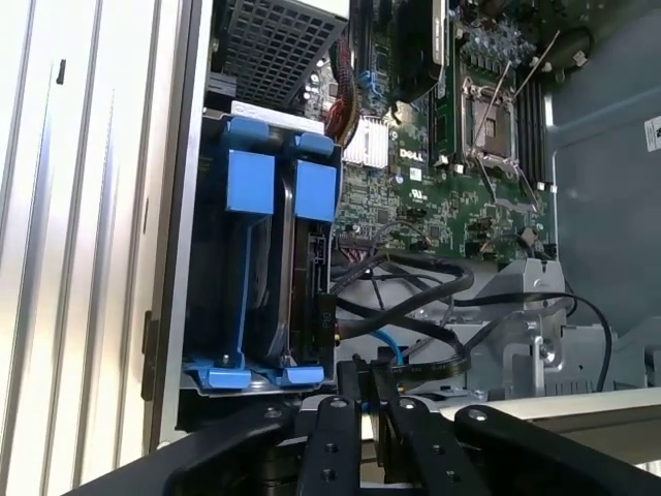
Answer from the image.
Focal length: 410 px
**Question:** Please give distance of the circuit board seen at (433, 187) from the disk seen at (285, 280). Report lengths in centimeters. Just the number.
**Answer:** 24.8

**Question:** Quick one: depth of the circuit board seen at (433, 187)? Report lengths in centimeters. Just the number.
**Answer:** 38.9

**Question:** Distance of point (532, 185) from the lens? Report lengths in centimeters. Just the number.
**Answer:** 43.9

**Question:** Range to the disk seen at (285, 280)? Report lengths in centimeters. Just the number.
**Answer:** 18.4

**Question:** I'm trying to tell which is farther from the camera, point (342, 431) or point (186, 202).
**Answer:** point (186, 202)

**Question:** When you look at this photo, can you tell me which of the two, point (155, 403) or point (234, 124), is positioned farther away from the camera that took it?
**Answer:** point (234, 124)

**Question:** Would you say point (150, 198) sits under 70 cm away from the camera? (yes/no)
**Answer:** yes

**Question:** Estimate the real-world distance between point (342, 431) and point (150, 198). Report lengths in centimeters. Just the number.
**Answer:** 26.8

